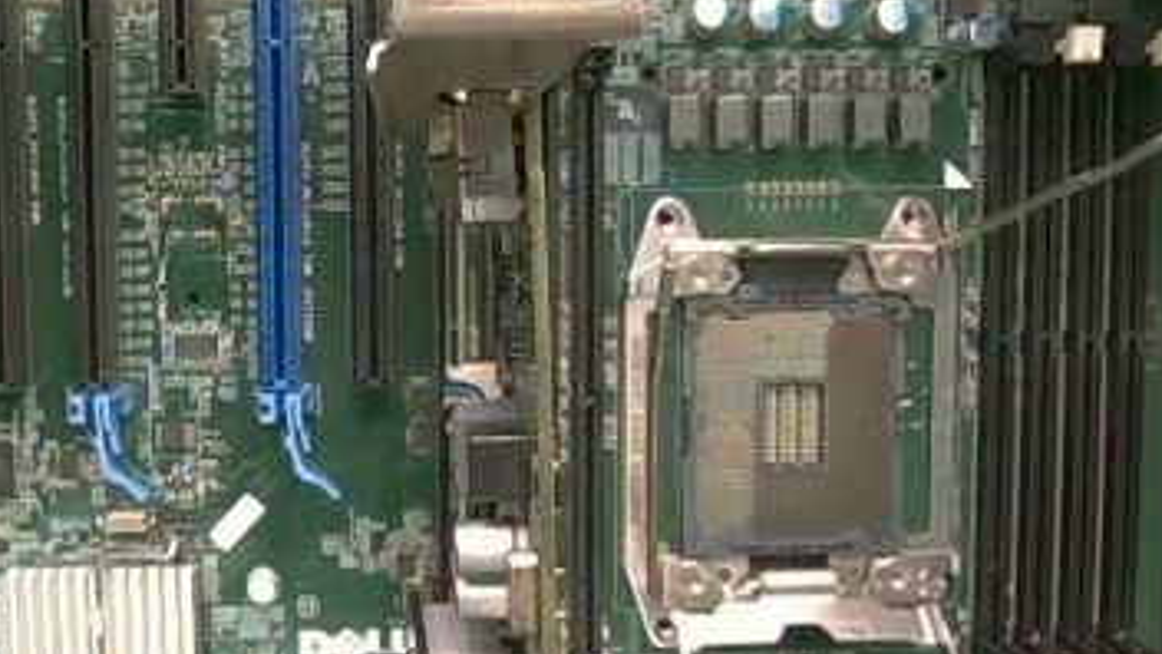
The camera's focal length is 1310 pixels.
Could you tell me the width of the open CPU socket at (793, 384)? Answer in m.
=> The open CPU socket at (793, 384): about 0.078 meters.
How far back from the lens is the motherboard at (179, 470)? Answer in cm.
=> Roughly 29.3 centimeters from the viewpoint.
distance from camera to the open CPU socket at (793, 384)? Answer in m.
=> The camera is 0.295 meters from the open CPU socket at (793, 384).
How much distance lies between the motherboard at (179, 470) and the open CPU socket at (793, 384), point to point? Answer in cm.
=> I'd say 14.0 centimeters.
